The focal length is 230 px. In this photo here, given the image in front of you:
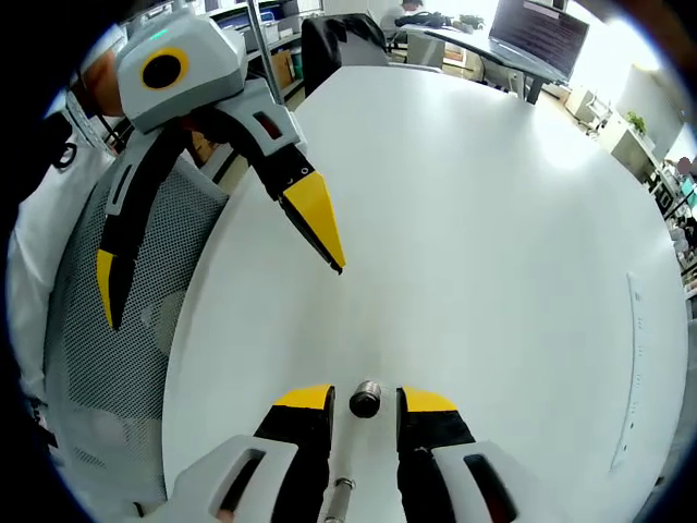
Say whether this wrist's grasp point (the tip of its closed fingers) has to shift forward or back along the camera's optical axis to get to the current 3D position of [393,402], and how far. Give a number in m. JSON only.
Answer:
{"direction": "forward", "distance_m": 0.025}

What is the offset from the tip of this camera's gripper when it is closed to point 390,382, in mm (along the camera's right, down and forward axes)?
(19, 15, 30)

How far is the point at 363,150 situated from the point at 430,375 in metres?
0.242

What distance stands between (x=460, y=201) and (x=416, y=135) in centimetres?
11.6

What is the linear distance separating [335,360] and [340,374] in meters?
0.011

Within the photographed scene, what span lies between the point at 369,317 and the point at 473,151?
9.59 inches

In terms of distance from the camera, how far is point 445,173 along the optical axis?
0.732 ft

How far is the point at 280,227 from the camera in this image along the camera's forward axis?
209mm

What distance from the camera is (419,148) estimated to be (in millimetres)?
240

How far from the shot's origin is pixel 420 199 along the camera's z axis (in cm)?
21.1

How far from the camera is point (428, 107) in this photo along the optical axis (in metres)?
0.281

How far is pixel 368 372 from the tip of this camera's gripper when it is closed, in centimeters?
3.5

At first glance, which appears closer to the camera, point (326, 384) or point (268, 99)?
point (268, 99)

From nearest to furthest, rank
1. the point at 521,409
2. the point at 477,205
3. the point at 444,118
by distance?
the point at 521,409
the point at 477,205
the point at 444,118

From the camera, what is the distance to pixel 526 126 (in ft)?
0.889

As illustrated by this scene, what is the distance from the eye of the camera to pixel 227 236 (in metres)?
0.211

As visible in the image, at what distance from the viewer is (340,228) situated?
0.204m

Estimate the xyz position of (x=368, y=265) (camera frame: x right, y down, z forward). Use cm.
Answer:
(0.8, -1.0, 18.9)

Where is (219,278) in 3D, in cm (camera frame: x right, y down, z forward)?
(-13.5, 0.0, 19.4)

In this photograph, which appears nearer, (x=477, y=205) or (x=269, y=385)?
(x=269, y=385)

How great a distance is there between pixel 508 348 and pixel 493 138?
28.6cm

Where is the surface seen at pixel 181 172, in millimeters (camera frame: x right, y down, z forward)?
(-199, -118, 181)

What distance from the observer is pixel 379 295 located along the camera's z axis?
0.180 meters

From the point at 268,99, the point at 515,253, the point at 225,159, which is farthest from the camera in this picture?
the point at 225,159

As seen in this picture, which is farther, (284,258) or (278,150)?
(284,258)

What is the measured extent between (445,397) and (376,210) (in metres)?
0.170

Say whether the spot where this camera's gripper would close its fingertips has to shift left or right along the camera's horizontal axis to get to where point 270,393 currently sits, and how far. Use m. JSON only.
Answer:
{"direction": "left", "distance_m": 0.074}
